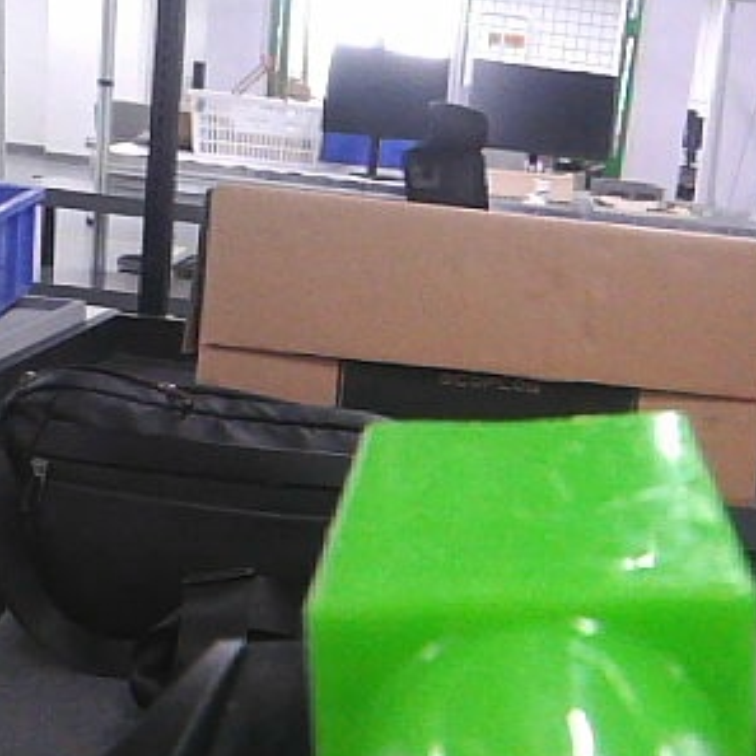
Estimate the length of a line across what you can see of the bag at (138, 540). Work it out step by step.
Real span ≈ 19.0 cm
Edge pixels: (115, 673), (166, 382)
Apparent span = √((166 − 115)² + (673 − 382)²) = 295 px
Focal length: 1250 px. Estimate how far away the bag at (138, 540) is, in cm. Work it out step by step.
Depth = focal length × real span ÷ apparent span = 1250 × 19.0 ÷ 295 = 80.5 cm
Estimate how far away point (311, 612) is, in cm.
8.6
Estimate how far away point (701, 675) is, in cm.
8.4
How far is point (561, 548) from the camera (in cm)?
8.9
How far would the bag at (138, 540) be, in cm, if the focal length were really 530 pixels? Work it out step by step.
Depth = focal length × real span ÷ apparent span = 530 × 19.0 ÷ 295 = 34.1 cm
